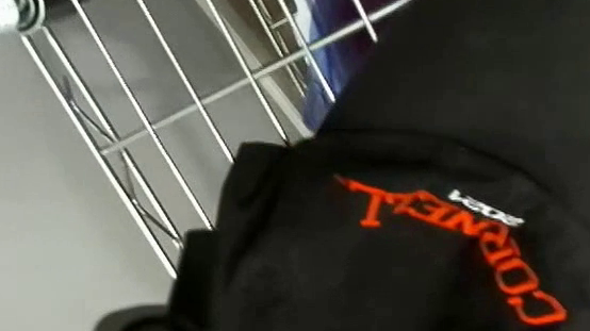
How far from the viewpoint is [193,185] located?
3.275 ft

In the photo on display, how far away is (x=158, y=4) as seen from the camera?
1151mm

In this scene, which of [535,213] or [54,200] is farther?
[54,200]

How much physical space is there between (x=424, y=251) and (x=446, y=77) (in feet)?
0.28

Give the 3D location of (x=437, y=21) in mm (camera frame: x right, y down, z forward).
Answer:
(55, -55, 302)

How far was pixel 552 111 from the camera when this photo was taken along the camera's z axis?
28.5cm

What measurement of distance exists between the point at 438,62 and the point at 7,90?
25.23 inches

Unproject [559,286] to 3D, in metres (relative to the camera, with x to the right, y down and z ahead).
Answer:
(0.106, 0.049, 0.311)

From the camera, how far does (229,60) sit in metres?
1.24

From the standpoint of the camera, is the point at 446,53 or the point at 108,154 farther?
the point at 108,154

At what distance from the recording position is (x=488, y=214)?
309mm

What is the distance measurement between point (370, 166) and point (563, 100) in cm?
7.7

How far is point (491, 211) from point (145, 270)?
1.994 feet

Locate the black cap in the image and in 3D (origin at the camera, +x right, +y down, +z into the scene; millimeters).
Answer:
[459,171], at (63, 3, 299)

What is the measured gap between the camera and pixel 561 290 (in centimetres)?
31.2

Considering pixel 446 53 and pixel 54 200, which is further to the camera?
pixel 54 200

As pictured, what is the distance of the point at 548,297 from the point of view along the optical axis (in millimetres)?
315

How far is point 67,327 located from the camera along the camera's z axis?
2.419 feet
